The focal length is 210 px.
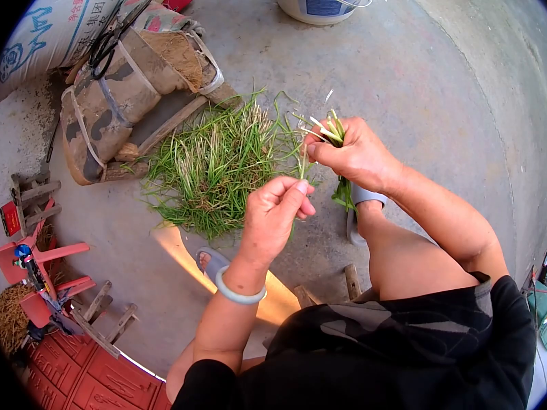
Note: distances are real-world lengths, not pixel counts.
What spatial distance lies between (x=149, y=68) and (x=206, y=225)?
438mm

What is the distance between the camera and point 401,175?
203mm

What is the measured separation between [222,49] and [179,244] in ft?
2.025

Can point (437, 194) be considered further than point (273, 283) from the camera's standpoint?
No

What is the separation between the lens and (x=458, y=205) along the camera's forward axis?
19.0cm

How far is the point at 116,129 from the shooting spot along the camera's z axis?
1.015 ft

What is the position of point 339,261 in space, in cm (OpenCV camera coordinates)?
(20.8, 18.2, 62.8)

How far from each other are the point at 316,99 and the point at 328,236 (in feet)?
1.254

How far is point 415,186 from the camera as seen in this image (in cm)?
20.0

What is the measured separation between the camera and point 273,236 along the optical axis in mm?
243

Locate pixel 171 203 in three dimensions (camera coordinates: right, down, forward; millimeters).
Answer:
(-320, -5, 606)

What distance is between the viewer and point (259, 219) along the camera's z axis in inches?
9.64

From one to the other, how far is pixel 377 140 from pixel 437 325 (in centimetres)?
19.8

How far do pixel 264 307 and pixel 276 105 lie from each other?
67.3cm

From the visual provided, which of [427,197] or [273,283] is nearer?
[427,197]

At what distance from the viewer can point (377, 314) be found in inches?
7.19

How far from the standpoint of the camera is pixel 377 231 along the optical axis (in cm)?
36.7

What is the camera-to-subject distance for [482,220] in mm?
173

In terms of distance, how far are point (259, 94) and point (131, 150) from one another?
1.152ft

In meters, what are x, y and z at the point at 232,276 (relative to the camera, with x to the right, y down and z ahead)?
(-0.054, 0.093, 0.261)
